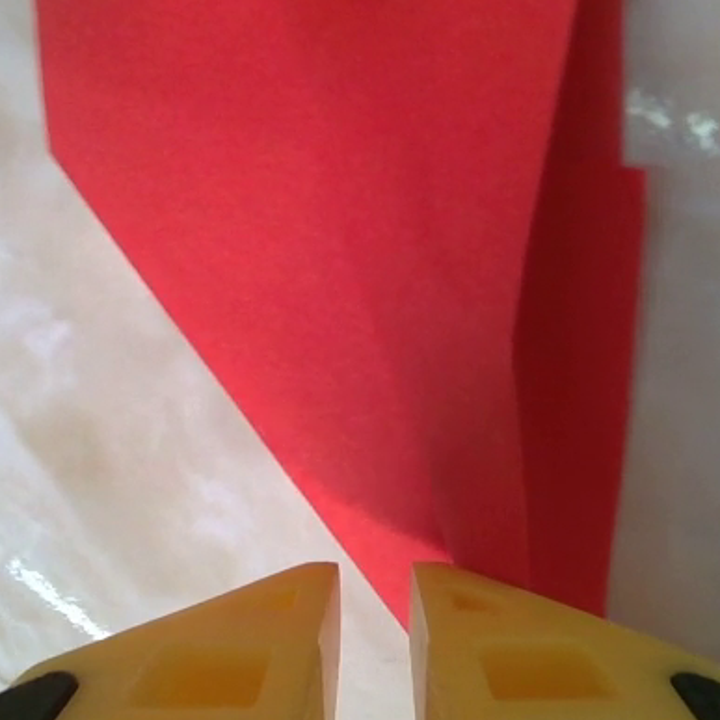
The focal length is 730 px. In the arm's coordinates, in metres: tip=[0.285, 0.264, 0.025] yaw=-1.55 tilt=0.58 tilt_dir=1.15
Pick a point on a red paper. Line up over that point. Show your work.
Red paper: pixel (311, 106)
Where the gripper would land: (425, 549)
Offset right in the image ~ -0.016 m
Offset up in the image ~ 0.061 m
Image right, in the arm's axes = (cos(yaw), sin(yaw)) = (cos(-1.55), sin(-1.55)) = (0.021, -1.000)
Image up, in the arm's axes = (-sin(yaw), cos(yaw)) = (1.000, 0.021)
Move = offset right * image right + offset up * image up = -0.016 * (0.021, -1.000) + 0.061 * (1.000, 0.021) = (0.061, 0.017) m
Goal = tip + move = (0.285, 0.264) + (0.061, 0.017) = (0.346, 0.281) m
Length of the move = sqrt(0.061**2 + 0.017**2) = 0.063 m
Lined up to begin with (within 0.02 m)? 0.063 >= 0.02, so no
